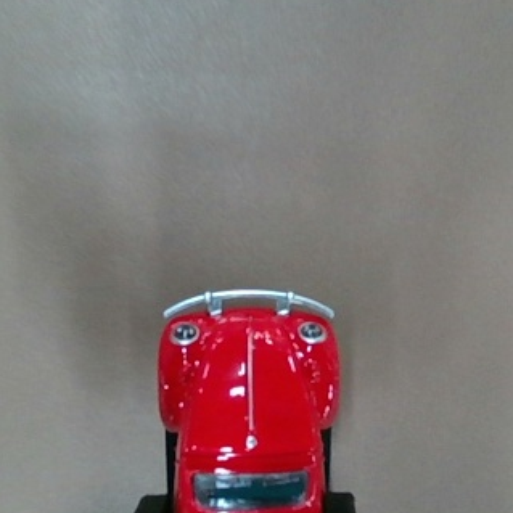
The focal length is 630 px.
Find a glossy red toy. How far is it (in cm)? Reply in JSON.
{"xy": [246, 373], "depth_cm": 13.8}
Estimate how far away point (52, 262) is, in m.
0.171
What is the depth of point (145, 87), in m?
0.167
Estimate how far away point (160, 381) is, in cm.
14.9
